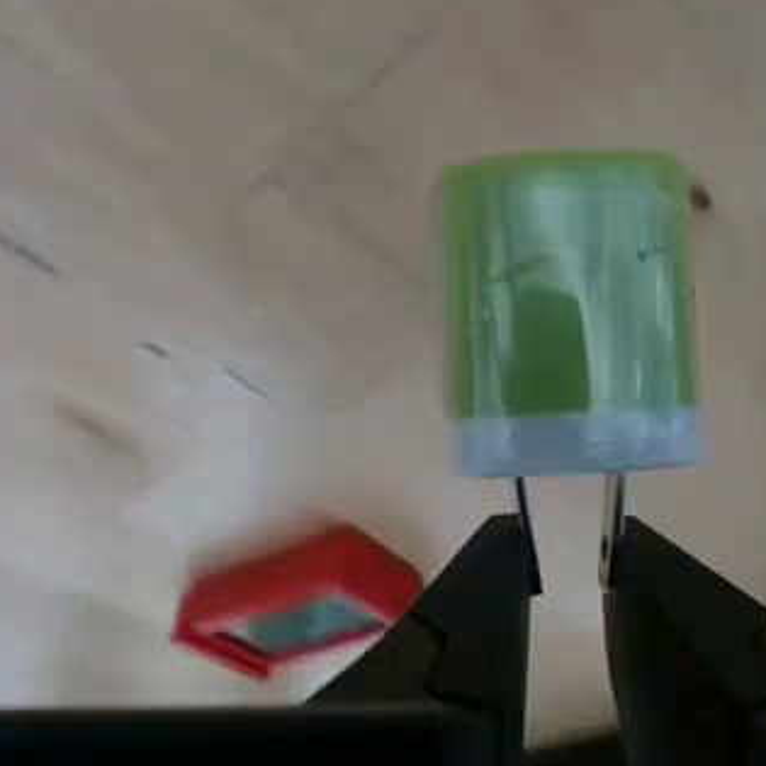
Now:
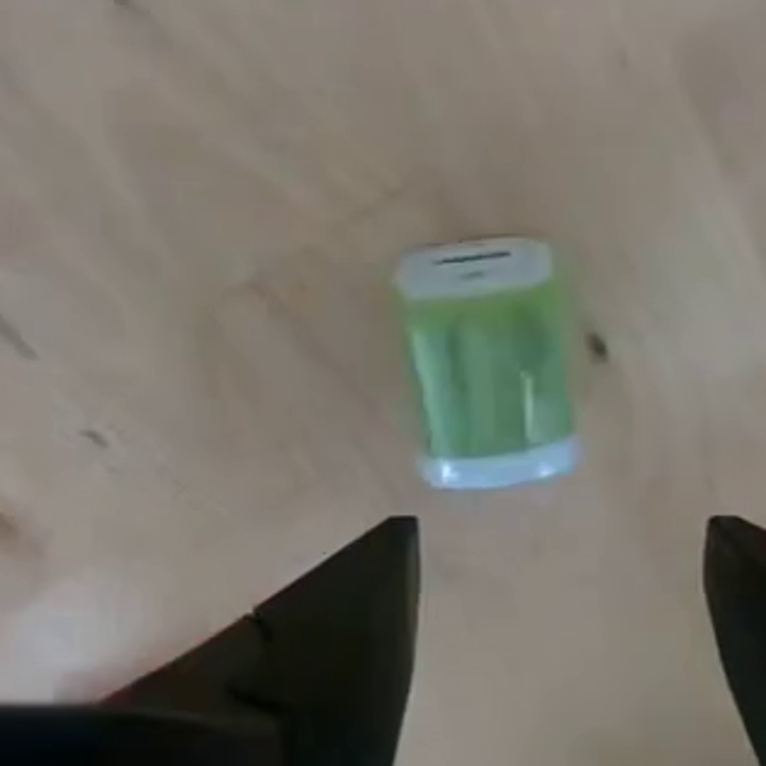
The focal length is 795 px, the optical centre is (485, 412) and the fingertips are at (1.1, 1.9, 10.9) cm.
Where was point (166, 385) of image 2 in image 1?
[207, 289]
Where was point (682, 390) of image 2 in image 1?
out of view
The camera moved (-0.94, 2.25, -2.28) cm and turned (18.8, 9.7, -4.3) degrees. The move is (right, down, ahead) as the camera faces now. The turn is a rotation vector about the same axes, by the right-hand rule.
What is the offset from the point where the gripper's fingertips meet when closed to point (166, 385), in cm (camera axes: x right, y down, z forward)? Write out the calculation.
In image 1: (207, 289)
Lens distortion: small
Without the rotation = (207, 289) rotated by (-18.8, -9.7, 4.3) degrees = (45, 526)
Shift in y = 526 - 385 = 141 px
Pixels from centre = 526 - 412 = 114 px
Depth = (focal length * move down - pixels from centre * move ahead) / shift = (795 * 2.25 - 114 * (-2.28)) / 141 = (1788.75 - (-259.92)) / 141 = 2048.67 / 141 = 14.5 cm
Right of the camera = (x - centre x) * depth / focal length = (166 - 485) * 14.5 / 795 = -5.8 cm
Down from the camera = (y - centre y) * depth / focal length = (385 - 412) * 14.5 / 795 = -0.5 cm
From the fingertips = (right, down, depth) - fingertips = (-5.8, -0.5, 14.5) - (1.1, 1.9, 10.9) = (-6.9, -2.4, 3.6) cm
Between the fingers? no
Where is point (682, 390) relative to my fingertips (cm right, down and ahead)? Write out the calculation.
In image 1: out of view, so can't triangulate
Estimated depth: about 15.9 cm
Right of the camera = (x - centre x) * depth / focal length = (682 - 485) * 15.9 / 795 = 3.9 cm
Down from the camera = (y - centre y) * depth / focal length = (390 - 412) * 15.9 / 795 = -0.4 cm
From the fingertips = (right, down, depth) - fingertips = (3.9, -0.4, 15.9) - (1.1, 1.9, 10.9) = (2.8, -2.3, 5.0) cm
Between the fingers? no
